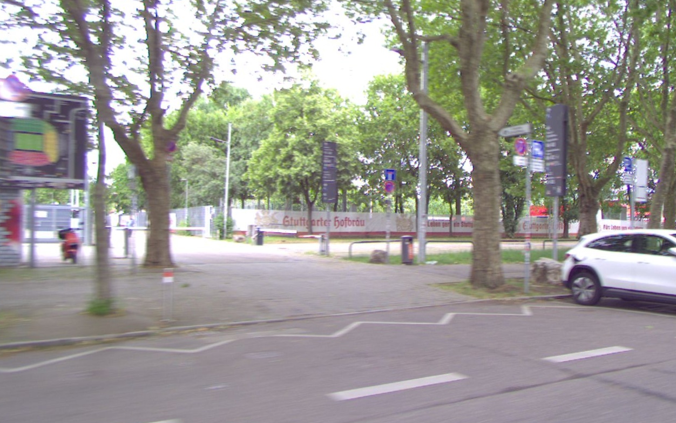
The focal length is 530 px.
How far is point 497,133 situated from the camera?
13.5 m

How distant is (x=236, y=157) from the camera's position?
52.4m

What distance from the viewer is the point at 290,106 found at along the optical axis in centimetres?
4073

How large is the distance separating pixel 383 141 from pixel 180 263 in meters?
36.3

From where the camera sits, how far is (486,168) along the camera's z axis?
538 inches

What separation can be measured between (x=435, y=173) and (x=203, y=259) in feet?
103

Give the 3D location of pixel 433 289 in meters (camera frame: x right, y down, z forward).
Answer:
(2.36, 1.86, 13.01)

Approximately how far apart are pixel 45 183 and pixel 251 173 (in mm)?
26412

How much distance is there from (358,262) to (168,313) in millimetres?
9897

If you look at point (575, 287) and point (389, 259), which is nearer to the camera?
point (575, 287)

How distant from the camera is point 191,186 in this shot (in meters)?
48.9

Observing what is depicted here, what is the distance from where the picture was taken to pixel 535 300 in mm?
11318

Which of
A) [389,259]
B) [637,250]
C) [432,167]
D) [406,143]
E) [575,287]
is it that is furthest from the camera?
[432,167]

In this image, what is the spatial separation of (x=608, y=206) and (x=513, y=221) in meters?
24.1

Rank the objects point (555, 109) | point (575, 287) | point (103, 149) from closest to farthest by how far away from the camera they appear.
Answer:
point (103, 149) < point (575, 287) < point (555, 109)

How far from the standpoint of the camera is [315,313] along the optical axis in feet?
33.3

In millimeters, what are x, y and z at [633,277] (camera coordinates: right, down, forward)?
(5897, 1270, 10345)

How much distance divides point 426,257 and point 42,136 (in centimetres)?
1386

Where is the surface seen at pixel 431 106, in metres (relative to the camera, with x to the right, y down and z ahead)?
(2.49, -2.65, 13.99)

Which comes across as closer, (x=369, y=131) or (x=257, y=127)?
(x=369, y=131)

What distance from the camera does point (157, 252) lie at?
1641 centimetres

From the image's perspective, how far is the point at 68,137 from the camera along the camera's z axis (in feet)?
55.0
